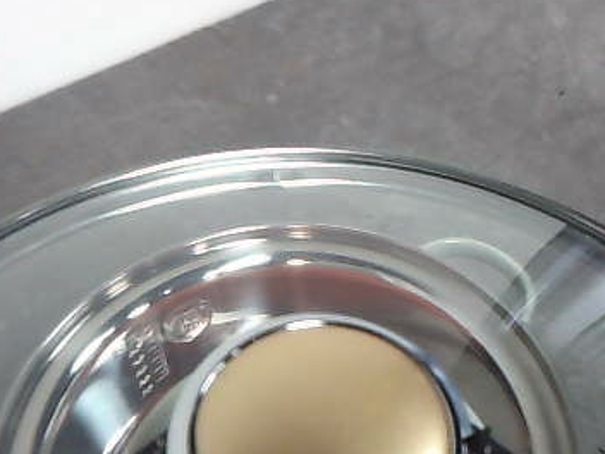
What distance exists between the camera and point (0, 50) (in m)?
0.679

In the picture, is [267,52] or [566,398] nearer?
[566,398]

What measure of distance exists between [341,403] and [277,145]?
566 mm

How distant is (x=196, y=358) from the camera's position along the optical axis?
0.189 meters

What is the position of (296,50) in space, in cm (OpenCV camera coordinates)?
(-0.5, -16.8, 76.5)

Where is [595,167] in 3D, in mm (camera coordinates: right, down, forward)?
(236, -47, 631)

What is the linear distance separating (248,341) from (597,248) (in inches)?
4.62

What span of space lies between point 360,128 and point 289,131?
60 millimetres

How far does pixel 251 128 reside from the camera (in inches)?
26.82

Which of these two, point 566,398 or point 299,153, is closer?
point 566,398

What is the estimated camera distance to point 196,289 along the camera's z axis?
0.640ft

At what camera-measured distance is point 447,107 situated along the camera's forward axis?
0.692 meters

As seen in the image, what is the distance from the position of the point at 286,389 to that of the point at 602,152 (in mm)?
595

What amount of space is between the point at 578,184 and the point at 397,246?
1.506 ft

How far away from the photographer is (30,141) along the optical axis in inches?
26.76

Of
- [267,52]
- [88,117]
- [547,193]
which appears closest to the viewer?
[547,193]

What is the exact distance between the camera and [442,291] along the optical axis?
0.198m

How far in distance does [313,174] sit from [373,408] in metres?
0.114

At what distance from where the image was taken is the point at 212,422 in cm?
10.6

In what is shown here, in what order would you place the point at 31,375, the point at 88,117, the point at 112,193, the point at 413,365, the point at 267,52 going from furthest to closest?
the point at 267,52 → the point at 88,117 → the point at 112,193 → the point at 31,375 → the point at 413,365

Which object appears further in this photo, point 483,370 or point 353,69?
point 353,69

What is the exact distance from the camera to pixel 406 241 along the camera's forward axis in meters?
0.205

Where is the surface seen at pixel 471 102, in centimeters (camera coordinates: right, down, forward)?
(14.9, -10.9, 69.7)
